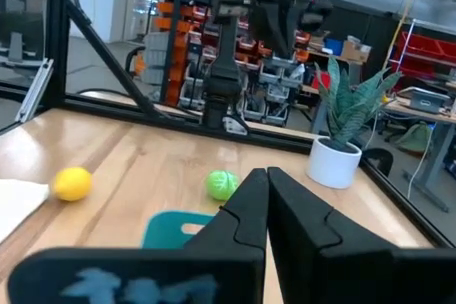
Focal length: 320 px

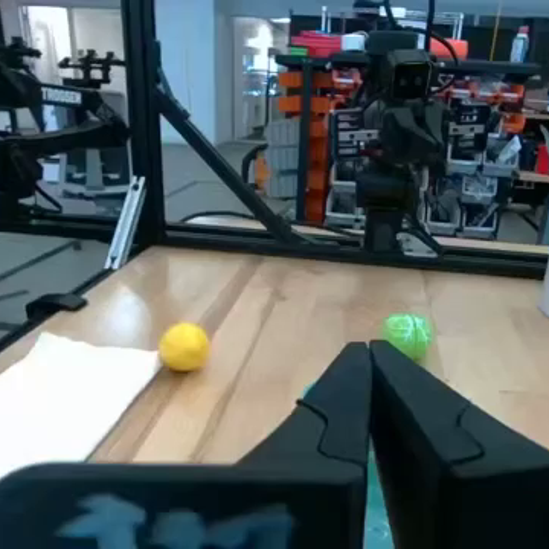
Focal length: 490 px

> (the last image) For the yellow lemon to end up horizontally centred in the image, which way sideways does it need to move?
right
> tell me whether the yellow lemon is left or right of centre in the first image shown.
left
